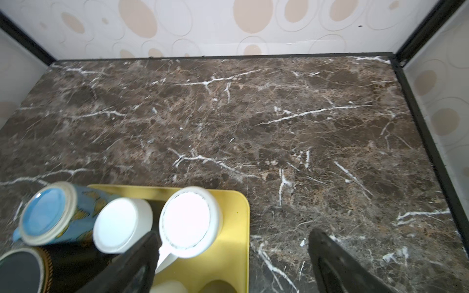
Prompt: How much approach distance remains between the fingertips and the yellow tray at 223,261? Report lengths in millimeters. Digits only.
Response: 109

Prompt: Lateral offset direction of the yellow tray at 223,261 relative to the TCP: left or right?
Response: left

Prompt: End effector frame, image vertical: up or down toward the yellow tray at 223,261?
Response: down

